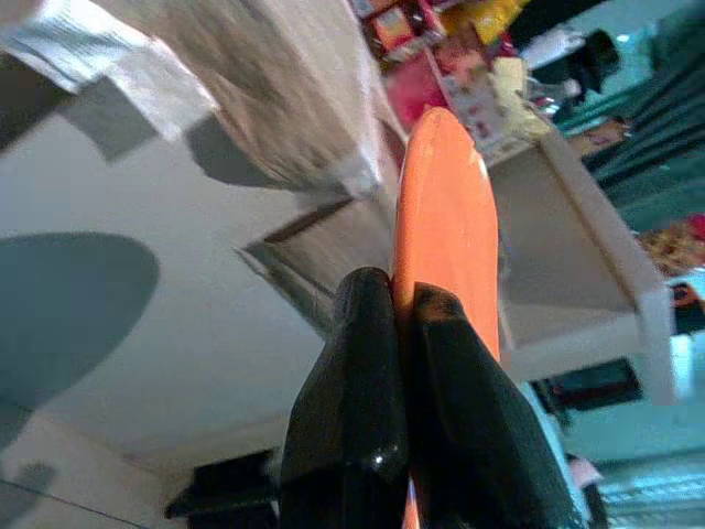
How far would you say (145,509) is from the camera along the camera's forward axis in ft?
2.857

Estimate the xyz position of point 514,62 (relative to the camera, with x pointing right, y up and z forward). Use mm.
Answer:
(278, 360, 783)

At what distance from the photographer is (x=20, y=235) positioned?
512 millimetres

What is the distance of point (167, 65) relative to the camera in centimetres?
34.7

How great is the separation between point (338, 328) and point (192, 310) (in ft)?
1.848

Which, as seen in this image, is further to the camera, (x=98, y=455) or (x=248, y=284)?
(x=98, y=455)

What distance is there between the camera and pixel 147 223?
19.51 inches

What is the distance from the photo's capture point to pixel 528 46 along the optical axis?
0.952 metres

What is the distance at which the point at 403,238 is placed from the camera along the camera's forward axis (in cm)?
9.2

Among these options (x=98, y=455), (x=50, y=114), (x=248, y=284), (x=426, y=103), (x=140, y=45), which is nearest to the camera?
(x=140, y=45)

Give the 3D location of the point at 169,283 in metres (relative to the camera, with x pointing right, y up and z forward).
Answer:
(-0.238, -0.023, 0.560)

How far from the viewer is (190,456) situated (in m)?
0.903

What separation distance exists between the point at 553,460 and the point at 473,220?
13.6cm

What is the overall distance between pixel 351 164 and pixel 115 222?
0.921 feet

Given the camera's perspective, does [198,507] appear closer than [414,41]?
No

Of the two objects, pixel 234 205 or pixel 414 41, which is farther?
pixel 414 41

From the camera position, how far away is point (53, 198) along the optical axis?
1.556 ft

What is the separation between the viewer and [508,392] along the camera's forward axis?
0.065 metres

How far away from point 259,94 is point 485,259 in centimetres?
25.5

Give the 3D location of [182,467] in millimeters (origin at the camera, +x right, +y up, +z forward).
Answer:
(-373, -430, 942)

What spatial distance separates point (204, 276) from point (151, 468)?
24.56 inches

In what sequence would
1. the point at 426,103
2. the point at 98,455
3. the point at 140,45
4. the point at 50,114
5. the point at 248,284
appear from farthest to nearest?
1. the point at 98,455
2. the point at 426,103
3. the point at 248,284
4. the point at 50,114
5. the point at 140,45
